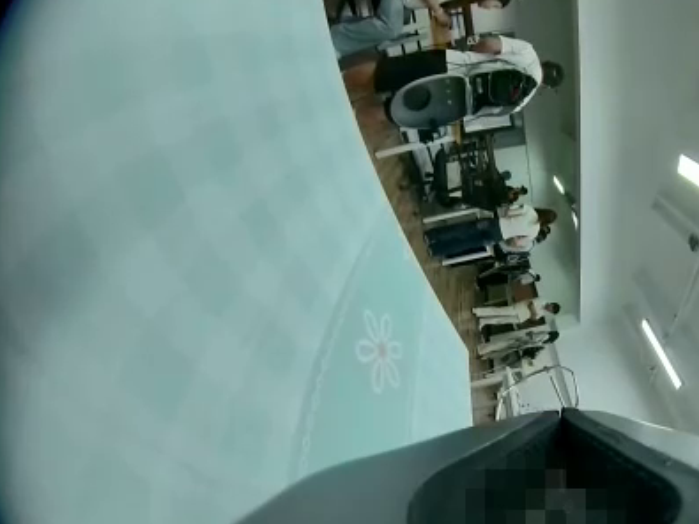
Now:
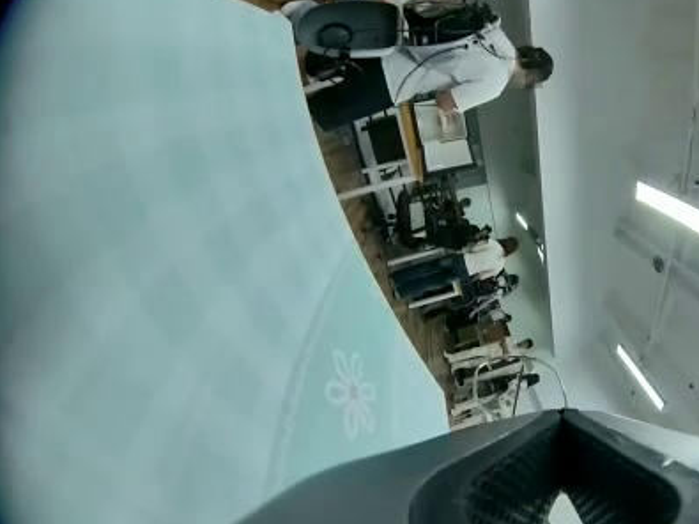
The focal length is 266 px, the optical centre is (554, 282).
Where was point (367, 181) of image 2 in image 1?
[405, 140]
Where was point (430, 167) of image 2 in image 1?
[468, 128]
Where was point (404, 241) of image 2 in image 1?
[440, 199]
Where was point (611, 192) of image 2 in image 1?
[652, 163]
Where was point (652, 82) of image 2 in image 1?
out of view
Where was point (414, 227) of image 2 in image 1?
[451, 186]
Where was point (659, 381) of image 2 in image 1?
[679, 360]
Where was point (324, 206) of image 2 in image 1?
[359, 172]
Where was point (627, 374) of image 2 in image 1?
[649, 349]
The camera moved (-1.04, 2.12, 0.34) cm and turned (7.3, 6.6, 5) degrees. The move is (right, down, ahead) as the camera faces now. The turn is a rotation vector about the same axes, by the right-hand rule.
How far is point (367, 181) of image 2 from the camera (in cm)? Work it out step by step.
Match in image 1: (405, 140)
Lens distortion: too large to triangulate
Depth by eye ≈ 250.6 cm
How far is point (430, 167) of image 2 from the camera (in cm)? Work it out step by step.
Match in image 1: (468, 128)
Lens distortion: too large to triangulate
Depth by eye ≈ 188.6 cm
